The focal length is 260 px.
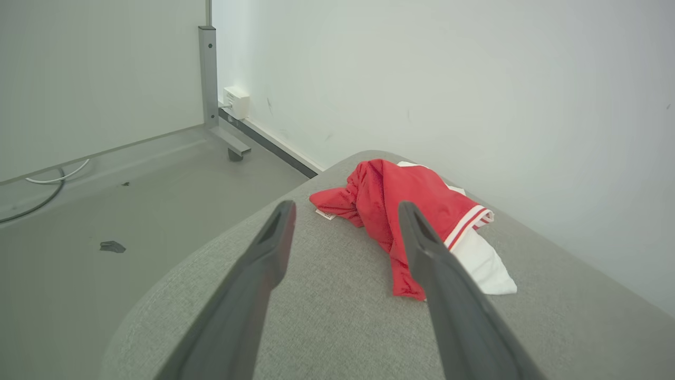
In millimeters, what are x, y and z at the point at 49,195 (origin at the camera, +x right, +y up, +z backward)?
(-752, 12, -632)

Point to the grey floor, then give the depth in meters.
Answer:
(106, 211), 0.649 meters

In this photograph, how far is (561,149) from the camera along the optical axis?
0.479 metres

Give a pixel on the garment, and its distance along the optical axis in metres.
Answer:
[425, 196], 0.268 metres

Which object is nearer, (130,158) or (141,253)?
(141,253)

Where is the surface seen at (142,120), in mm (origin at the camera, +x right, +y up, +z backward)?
(-524, 216, -676)

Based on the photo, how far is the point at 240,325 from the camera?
0.063 meters

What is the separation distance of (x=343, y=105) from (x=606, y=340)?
2.185ft

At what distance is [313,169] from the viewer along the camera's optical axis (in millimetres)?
859

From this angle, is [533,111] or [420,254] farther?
[533,111]

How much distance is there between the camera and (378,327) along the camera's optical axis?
0.752 ft

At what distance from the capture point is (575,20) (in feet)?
1.308

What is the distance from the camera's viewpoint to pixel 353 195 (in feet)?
0.974

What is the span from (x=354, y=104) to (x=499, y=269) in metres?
0.531

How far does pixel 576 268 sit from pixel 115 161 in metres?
1.165

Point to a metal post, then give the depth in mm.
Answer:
(208, 74), 735 mm

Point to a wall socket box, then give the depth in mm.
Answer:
(237, 101), 880 mm

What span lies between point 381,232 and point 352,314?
0.084 meters

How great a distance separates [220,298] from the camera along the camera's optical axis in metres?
0.065

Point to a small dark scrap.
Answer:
[112,246]

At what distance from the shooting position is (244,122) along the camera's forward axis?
925mm

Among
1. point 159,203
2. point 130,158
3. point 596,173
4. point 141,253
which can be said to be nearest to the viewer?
point 596,173
